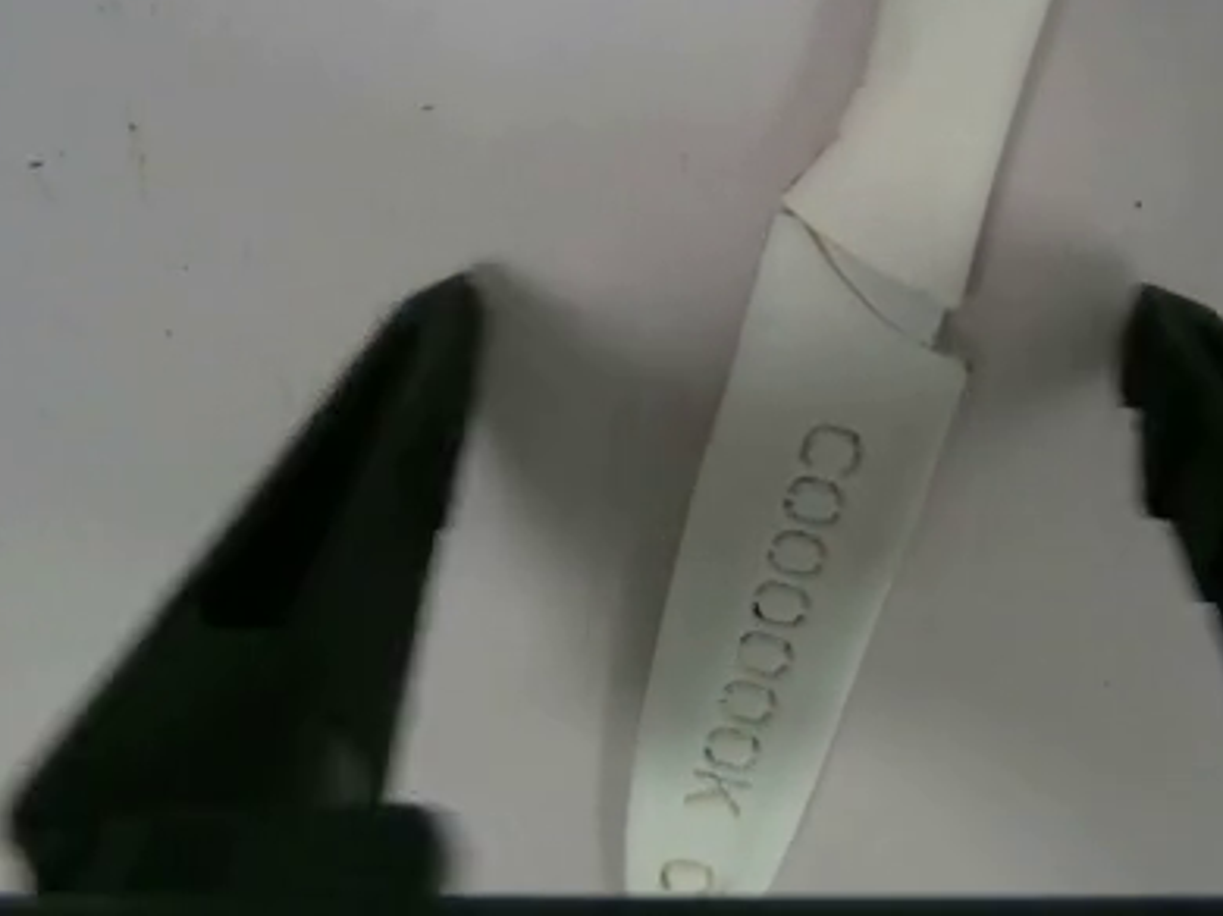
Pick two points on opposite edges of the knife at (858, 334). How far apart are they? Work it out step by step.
True size ≈ 2.6 cm
Opposite edges: (751, 303), (965, 365)
Size in the image = √((965 − 751)² + (365 − 303)²) = 223 px
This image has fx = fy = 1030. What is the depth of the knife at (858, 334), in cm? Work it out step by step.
Distance = focal length × true size / size in the image = 1030 × 2.6 / 223 = 12.0 cm
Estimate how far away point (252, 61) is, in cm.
11.1
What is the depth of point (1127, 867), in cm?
14.5
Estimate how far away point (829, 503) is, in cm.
12.6
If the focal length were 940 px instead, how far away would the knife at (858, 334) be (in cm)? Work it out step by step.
Distance = focal length × true size / size in the image = 940 × 2.6 / 223 = 11.0 cm
